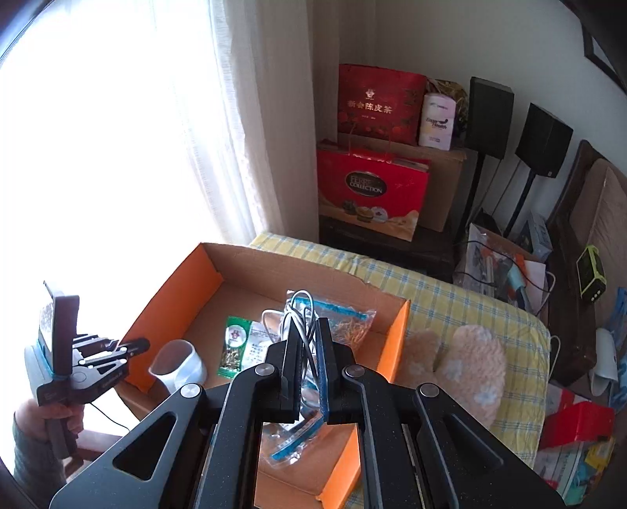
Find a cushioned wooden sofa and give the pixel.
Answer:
(604,219)

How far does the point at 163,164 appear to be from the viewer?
0.363 meters

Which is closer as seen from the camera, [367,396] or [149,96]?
[367,396]

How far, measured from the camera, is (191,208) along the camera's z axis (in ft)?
1.471

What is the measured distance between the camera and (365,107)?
1.760 feet

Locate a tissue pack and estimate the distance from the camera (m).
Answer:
(436, 120), 0.510 m

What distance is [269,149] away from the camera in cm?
39.9

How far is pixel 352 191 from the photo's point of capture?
65.7 cm

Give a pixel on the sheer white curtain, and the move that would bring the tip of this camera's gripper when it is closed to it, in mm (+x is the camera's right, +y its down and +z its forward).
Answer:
[243,118], offset (-102, -258, 192)

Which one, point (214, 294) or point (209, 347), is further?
point (214, 294)

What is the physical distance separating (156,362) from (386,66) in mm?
1060

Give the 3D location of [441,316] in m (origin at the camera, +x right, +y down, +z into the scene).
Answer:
(0.203, 0.088, 0.320)

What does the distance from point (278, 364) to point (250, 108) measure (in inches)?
14.80

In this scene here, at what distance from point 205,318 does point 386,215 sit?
54.5 cm

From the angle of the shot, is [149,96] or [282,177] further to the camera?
[282,177]

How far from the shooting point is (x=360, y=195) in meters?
0.652

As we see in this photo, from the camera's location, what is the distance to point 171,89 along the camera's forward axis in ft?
0.854

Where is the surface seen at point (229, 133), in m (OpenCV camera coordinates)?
(-0.130, -0.209, 0.346)

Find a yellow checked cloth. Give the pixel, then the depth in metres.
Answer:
(463,302), 0.332 metres

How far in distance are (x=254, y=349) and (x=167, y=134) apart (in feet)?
1.210

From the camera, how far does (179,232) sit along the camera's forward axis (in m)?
0.490
